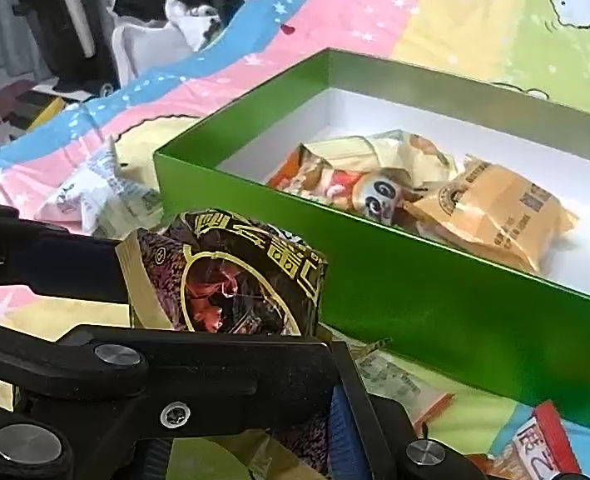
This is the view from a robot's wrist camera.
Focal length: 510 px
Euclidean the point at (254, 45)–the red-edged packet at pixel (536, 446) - 485 millimetres
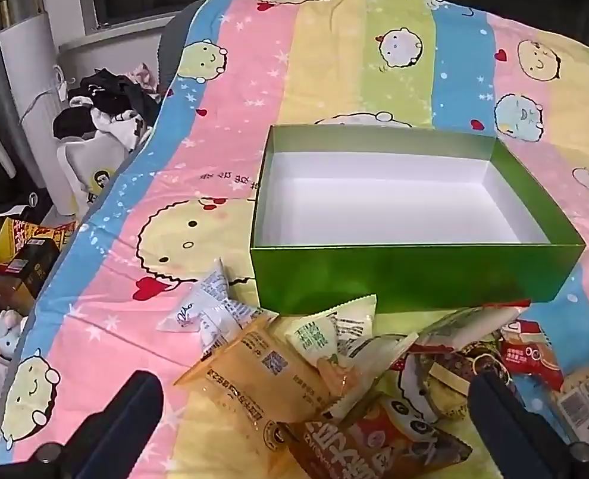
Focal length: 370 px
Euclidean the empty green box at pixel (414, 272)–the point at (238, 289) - 145 millimetres
